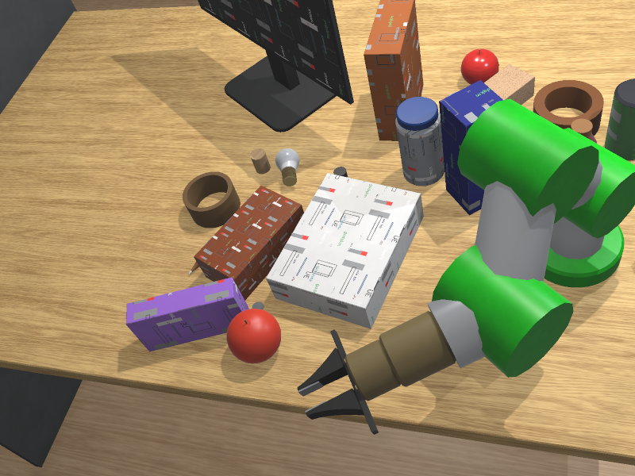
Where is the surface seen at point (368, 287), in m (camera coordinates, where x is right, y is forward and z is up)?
(0.075, 0.959, -0.072)

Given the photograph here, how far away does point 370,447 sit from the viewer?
1593 millimetres

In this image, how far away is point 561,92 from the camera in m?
1.15

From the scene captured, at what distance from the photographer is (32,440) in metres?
1.70

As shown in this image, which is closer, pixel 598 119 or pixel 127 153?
pixel 598 119

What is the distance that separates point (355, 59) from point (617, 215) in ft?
2.28

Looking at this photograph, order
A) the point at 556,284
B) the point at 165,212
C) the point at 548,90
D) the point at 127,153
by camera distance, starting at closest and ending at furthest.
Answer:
the point at 556,284
the point at 548,90
the point at 165,212
the point at 127,153

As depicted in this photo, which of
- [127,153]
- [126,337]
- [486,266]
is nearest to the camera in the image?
[486,266]

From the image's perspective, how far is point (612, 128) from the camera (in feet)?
3.44

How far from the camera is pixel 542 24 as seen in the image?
1323 mm

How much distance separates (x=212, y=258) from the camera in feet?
3.45

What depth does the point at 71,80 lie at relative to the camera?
5.082ft

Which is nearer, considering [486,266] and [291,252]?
[486,266]

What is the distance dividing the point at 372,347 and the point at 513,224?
20.4 centimetres

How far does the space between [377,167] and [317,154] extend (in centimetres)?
12.2

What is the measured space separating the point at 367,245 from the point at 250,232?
19.6 centimetres

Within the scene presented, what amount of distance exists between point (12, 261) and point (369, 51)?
0.76m

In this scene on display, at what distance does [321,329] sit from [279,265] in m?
0.12

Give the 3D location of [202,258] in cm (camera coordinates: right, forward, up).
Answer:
(-18.5, 105.7, -3.2)

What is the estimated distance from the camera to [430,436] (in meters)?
1.58

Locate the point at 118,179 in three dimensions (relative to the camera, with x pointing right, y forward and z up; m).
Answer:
(-0.394, 1.305, 0.116)

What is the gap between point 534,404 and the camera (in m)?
0.87

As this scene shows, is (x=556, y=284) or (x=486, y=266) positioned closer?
(x=486, y=266)
